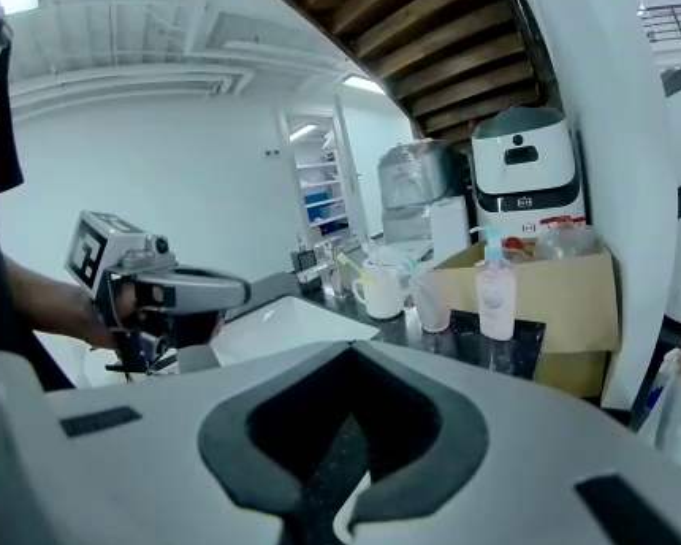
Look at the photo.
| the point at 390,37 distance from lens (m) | 1.21 |
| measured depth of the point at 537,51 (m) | 1.05 |
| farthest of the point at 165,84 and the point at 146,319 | point at 165,84 |
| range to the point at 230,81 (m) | 1.88 |
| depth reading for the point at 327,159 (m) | 5.05 |
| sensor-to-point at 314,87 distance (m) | 2.70 |
